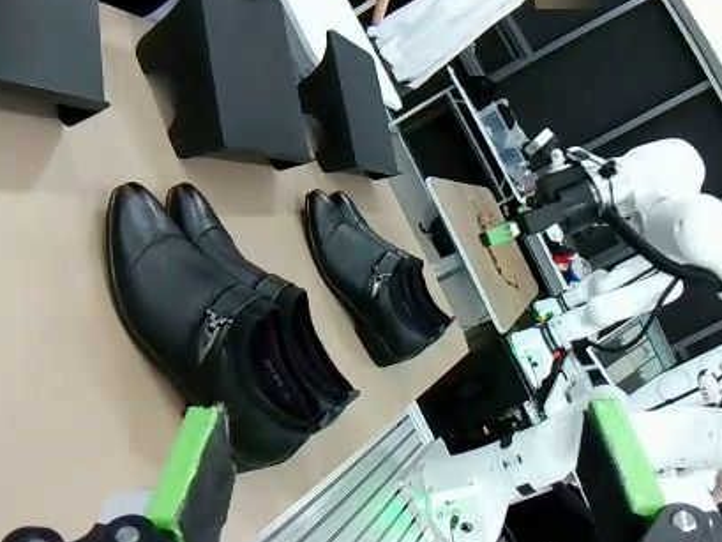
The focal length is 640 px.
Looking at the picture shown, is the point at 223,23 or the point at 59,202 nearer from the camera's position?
the point at 59,202

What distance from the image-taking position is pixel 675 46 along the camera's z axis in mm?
4269

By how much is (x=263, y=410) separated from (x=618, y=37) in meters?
4.87

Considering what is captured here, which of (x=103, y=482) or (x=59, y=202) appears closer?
(x=103, y=482)

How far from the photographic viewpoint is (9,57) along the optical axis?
40.6 centimetres

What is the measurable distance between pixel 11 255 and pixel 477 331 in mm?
1875

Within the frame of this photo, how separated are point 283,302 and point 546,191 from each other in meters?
0.48

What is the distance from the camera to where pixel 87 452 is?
41.6cm

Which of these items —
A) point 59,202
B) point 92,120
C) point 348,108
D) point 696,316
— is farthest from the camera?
point 696,316

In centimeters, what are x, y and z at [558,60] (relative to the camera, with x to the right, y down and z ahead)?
(155.1, -166.0, 470.8)

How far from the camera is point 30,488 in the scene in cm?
36.1

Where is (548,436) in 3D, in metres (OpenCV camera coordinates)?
(0.315, 0.286, 1.036)

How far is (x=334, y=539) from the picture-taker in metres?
0.83

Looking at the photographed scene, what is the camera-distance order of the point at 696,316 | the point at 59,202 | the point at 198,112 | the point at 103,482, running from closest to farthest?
1. the point at 103,482
2. the point at 59,202
3. the point at 198,112
4. the point at 696,316

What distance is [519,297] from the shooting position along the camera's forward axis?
2.61m

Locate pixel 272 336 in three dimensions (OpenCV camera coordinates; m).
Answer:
(-0.073, 0.054, 0.526)

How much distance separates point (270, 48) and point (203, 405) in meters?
0.50

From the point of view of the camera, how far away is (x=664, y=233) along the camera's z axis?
810mm

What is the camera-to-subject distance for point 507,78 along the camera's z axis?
4.92 meters

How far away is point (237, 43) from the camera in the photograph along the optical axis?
0.72 meters

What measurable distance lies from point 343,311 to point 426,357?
0.799 ft

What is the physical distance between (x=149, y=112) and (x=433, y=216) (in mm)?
1618

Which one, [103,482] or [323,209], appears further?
[323,209]
